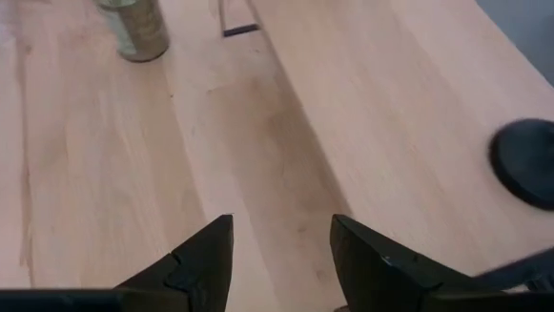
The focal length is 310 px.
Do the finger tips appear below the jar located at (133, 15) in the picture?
Yes.
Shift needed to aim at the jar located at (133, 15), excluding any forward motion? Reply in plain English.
Go 159 mm to the left and 106 mm up.
